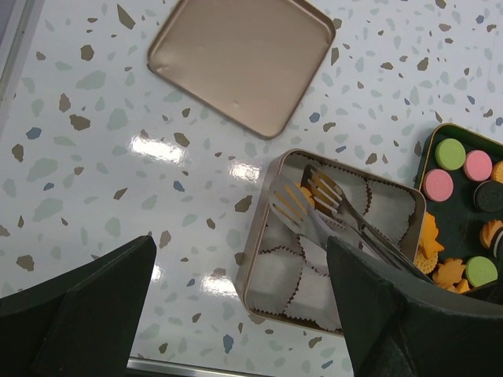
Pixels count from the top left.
**Question:** How is the pink cookie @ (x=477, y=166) positioned relative to the gripper's fingertips? Answer with x, y, z in inches, where the camera axes are x right, y down, z forward.
**Answer:** 12.6, -2.3, 11.0

